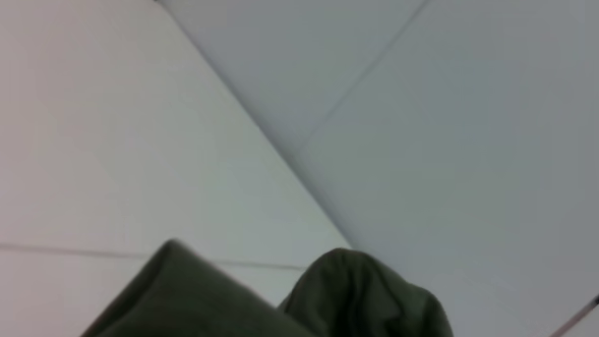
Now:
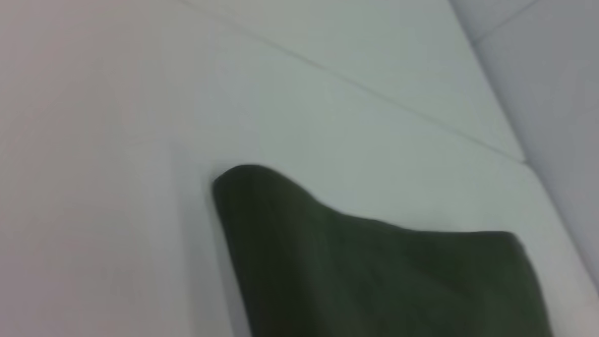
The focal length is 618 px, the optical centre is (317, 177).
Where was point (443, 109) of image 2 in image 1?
[238, 245]
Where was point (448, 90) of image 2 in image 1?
[248, 220]
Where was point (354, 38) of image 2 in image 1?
[86, 196]
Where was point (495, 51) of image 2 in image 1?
[310, 163]
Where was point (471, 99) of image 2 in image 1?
[283, 222]
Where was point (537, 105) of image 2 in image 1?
[363, 209]
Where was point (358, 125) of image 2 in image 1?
[73, 310]
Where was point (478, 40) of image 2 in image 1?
[291, 156]
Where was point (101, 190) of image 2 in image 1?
out of view
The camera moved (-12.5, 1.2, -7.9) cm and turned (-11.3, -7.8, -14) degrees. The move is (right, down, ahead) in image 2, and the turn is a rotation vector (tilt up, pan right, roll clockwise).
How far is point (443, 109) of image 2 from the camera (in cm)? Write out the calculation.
In image 1: (238, 245)
Lens distortion: small
With the camera's turn undone = (238, 245) rotated by (11.3, 7.8, 14) degrees = (323, 113)
Shift in x = 323 - 443 = -120 px
Pixels from centre = 323 - 317 = 6 px
Depth = (focal length · move right - pixels from centre · move ahead) / shift = (618 · (-12.5) - 6 · (-7.9)) / (-120) = (-7725 - (-47.4)) / (-120) = -7677.6 / (-120) = 64.0 cm
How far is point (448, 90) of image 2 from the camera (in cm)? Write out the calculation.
In image 1: (248, 220)
Lens distortion: small
With the camera's turn undone = (248, 220) rotated by (11.3, 7.8, 14) degrees = (338, 91)
Shift in x = 338 - 448 = -110 px
Pixels from centre = 338 - 317 = 21 px
Depth = (focal length · move right - pixels from centre · move ahead) / shift = (618 · (-12.5) - 21 · (-7.9)) / (-110) = (-7725 - (-165.9)) / (-110) = -7559.1 / (-110) = 68.7 cm
